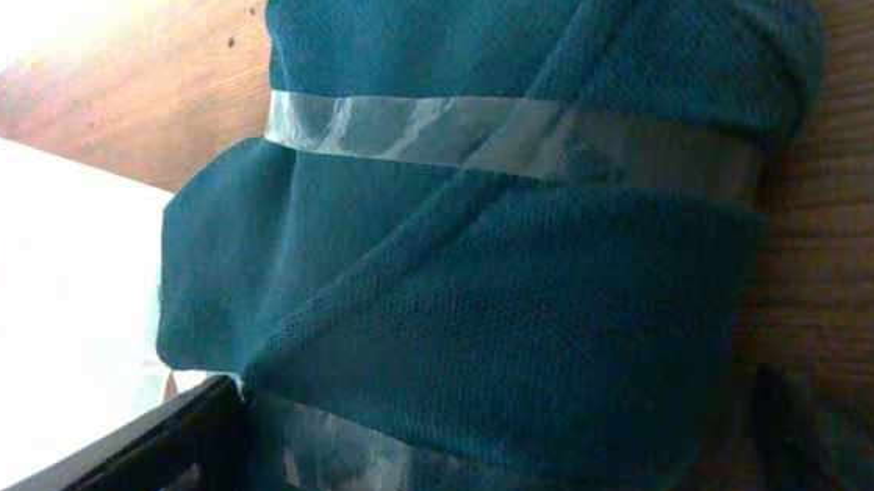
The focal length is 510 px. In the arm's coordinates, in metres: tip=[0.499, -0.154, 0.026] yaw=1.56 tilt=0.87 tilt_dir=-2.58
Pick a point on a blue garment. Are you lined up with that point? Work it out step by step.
Blue garment: at (487, 310)
Going straight down, the gripper lands at: (475, 403)
Offset right in the picture ≈ 0.014 m
Offset up in the picture ≈ 0.015 m
Picture right, in the arm's axes = (cos(yaw), sin(yaw)) = (cos(1.56), sin(1.56)) = (0.011, 1.000)
Picture up, in the arm's axes = (-sin(yaw), cos(yaw)) = (-1.000, 0.011)
Move = offset right * picture right + offset up * picture up = 0.014 * (0.011, 1.000) + 0.015 * (-1.000, 0.011) = (-0.015, 0.014) m
New position = tip + move = (0.499, -0.154) + (-0.015, 0.014) = (0.484, -0.140) m
Distance to move = sqrt((-0.015)^2 + 0.014^2) = 0.021 m
Lined up (within 0.02 m)? 0.021 >= 0.02, so no
